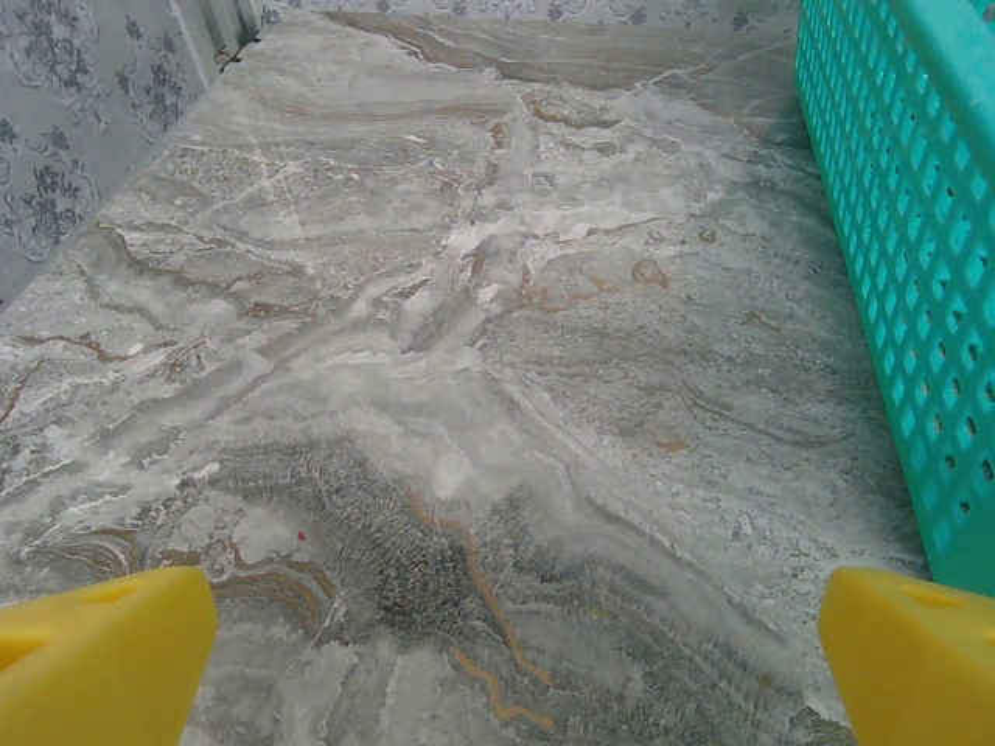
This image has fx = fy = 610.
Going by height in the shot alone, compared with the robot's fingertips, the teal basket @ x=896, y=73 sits higher.
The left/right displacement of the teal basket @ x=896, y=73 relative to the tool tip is 10.0 centimeters right.
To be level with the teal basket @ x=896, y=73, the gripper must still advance 10.9 centimeters.
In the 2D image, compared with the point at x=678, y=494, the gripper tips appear lower.
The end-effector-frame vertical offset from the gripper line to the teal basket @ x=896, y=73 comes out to 7.5 centimeters up.
